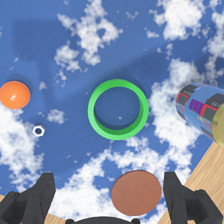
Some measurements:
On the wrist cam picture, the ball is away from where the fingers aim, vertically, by 26 millimetres up.
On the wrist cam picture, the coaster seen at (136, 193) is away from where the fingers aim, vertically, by 168 millimetres down.
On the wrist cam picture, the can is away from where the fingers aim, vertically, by 21 millimetres up.
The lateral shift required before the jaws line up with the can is 121 millimetres right.
